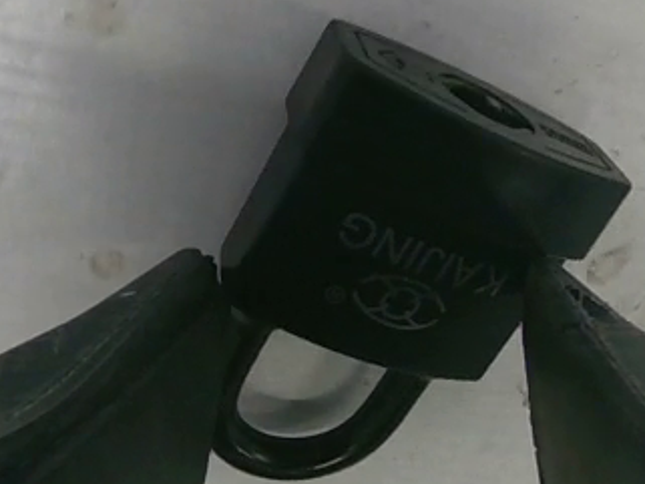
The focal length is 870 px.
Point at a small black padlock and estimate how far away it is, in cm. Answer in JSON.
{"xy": [428, 189], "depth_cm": 13.6}
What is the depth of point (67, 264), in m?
0.158
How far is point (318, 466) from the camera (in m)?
0.172
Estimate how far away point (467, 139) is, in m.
0.133
